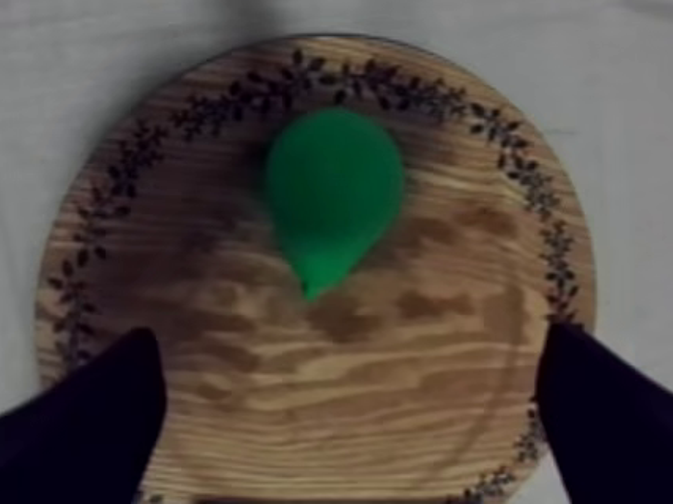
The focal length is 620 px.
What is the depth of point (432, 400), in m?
0.331
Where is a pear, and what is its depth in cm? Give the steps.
Location: (333, 196)
Opposite edges: (296, 121), (367, 251)
Apparent span = √((367 − 296)² + (251 − 121)²) = 148 px
Real span ≈ 6.3 cm
Distance = focal length × real span / apparent span = 620 × 6.3 / 148 = 26.4 cm
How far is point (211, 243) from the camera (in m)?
0.294
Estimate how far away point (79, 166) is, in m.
0.270
